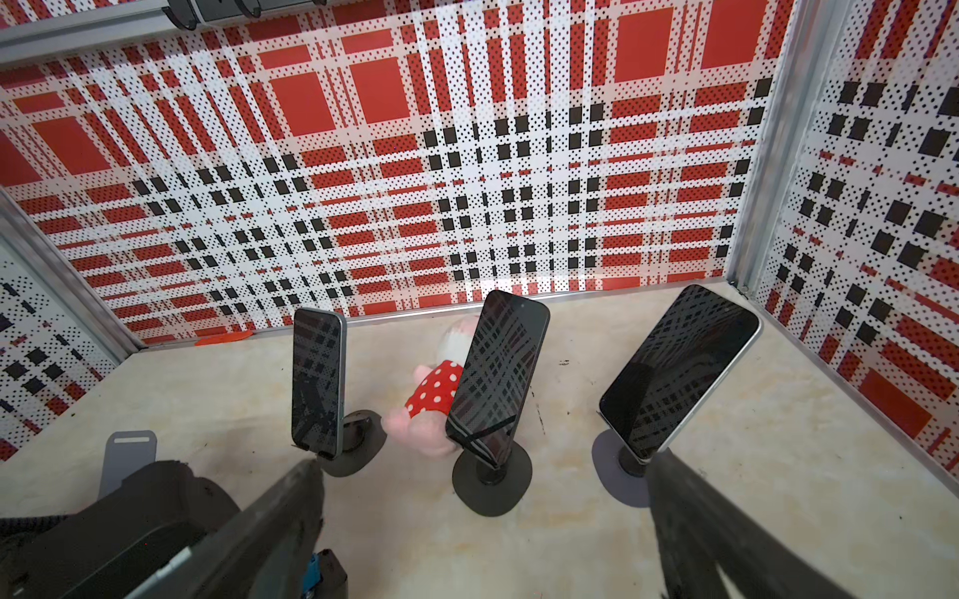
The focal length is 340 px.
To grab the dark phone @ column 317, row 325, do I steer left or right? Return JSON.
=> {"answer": "left"}
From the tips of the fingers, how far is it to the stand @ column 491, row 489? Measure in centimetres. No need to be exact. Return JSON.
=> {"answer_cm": 29}
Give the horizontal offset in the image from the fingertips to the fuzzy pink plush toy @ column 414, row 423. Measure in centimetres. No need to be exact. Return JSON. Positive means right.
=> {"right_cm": -7}
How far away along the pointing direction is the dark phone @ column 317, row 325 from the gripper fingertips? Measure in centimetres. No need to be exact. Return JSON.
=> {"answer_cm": 24}
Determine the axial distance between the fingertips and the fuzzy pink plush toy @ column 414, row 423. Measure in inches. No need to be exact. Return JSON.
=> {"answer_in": 7}
